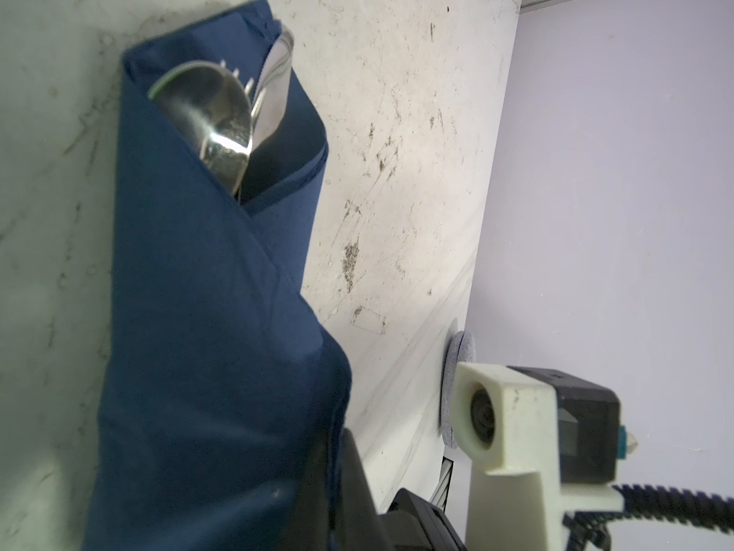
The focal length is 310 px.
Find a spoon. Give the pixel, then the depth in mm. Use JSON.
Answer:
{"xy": [208, 114], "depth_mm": 84}

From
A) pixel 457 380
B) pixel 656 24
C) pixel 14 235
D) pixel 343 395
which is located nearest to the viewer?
pixel 14 235

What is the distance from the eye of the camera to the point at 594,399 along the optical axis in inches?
4.53

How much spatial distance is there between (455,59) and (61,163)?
298 mm

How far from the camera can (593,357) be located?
480mm

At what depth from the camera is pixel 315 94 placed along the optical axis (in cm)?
13.3

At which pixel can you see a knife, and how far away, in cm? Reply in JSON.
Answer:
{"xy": [277, 91], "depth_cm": 10.8}

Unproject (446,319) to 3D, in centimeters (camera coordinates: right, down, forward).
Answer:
(9.3, 4.9, 39.0)

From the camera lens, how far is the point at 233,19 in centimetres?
8.9

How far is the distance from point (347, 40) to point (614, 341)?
1.678 feet

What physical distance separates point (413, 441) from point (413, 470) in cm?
4.8

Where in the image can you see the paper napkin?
(197, 310)

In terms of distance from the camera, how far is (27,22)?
56mm

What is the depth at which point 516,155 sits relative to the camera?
52.1 centimetres

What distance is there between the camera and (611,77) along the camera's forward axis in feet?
1.53

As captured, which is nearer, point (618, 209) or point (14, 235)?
point (14, 235)

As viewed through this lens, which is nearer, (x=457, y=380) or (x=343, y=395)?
(x=343, y=395)

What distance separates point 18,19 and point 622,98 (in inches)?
24.04

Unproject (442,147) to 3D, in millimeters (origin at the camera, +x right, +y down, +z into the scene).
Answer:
(64, -106, 280)

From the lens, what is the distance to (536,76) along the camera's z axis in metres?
0.51
